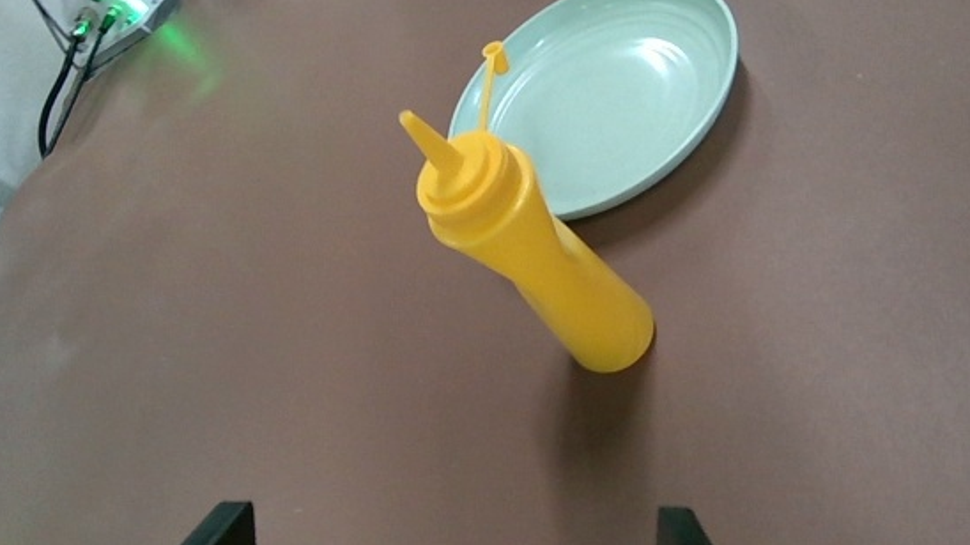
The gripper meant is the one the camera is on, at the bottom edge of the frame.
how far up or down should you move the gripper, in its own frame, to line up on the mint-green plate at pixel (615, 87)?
For the arm to point straight at the mint-green plate at pixel (615, 87), its up/down shift in the gripper frame is 14.6 centimetres up.
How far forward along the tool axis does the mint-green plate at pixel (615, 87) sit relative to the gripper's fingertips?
29.9 centimetres ahead.
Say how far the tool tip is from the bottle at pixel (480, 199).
Roughly 11.2 centimetres.
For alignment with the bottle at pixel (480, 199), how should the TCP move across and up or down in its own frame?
In gripper coordinates, pointing the fingers straight at the bottle at pixel (480, 199) calls for a shift of 0.2 centimetres to the right and 7.6 centimetres up.
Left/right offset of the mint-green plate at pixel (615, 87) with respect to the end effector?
Roughly 8.4 centimetres to the right for the mint-green plate at pixel (615, 87).
